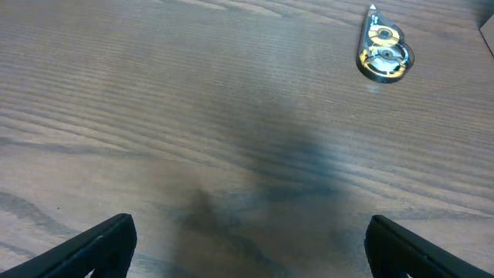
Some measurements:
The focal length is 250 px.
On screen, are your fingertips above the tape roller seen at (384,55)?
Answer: no
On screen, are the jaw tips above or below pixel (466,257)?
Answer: above
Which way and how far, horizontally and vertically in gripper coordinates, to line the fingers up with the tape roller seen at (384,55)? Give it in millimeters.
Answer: right by 123 millimeters, then up by 42 millimeters
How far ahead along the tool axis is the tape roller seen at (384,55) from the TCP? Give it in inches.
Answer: 6.5 inches
